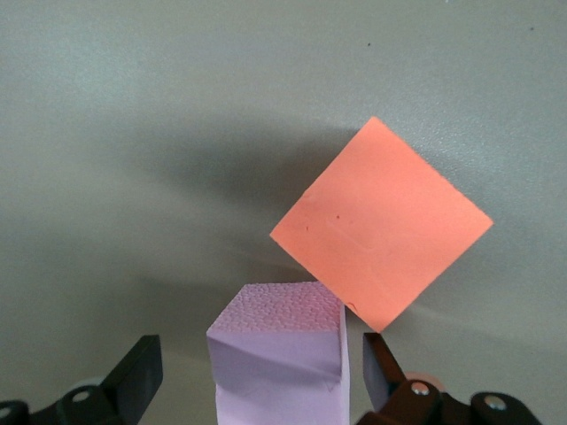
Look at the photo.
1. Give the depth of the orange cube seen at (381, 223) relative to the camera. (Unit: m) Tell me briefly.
The orange cube seen at (381, 223) has a depth from the camera of 0.122 m.
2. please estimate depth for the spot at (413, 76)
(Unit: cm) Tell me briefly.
From the lens, the spot at (413, 76) is about 17.1 cm away.
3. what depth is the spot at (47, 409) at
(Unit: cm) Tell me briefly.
The spot at (47, 409) is at a depth of 10.5 cm.
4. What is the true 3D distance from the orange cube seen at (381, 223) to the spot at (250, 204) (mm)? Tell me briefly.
The distance from the orange cube seen at (381, 223) to the spot at (250, 204) is 93 mm.
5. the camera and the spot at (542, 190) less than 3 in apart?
No.
